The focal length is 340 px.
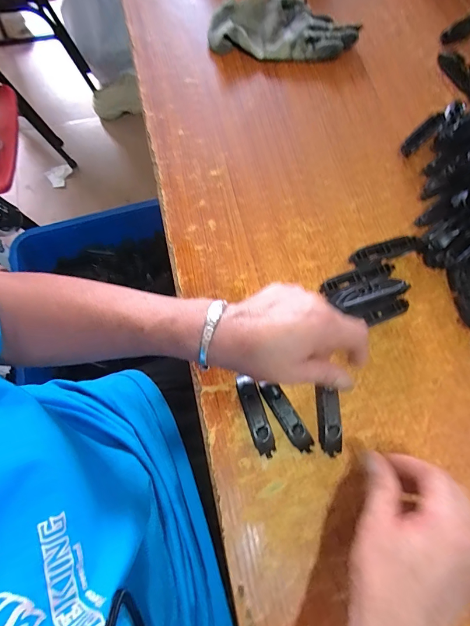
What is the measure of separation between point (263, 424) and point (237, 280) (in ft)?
0.50

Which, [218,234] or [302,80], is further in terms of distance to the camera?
[302,80]

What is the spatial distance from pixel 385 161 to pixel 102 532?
0.48 metres

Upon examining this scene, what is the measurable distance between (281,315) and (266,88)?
1.205ft

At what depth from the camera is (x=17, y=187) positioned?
44.03 inches

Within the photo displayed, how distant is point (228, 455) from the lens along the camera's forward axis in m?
0.32

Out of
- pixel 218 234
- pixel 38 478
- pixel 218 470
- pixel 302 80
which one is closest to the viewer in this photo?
pixel 38 478

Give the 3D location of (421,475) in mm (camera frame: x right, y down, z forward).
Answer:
(137, 119, 253)

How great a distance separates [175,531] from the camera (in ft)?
1.17

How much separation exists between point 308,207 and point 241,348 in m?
0.23

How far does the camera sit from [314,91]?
47.0cm

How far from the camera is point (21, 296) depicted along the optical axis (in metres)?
0.27

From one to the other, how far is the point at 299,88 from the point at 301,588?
566 millimetres

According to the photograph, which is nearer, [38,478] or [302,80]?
[38,478]

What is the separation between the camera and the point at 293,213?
1.338ft

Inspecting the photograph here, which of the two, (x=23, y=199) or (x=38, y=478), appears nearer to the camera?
(x=38, y=478)

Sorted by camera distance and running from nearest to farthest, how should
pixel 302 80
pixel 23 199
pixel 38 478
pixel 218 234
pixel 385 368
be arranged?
pixel 38 478 < pixel 385 368 < pixel 218 234 < pixel 302 80 < pixel 23 199

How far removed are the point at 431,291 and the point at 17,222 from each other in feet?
2.65

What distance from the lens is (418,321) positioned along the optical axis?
362 mm

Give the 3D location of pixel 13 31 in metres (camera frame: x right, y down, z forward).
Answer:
(-0.824, -1.047, 1.279)

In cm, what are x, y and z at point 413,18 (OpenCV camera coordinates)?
(27.1, -44.8, 52.3)

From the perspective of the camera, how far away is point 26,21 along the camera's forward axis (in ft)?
4.28

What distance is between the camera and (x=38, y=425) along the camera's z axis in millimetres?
249
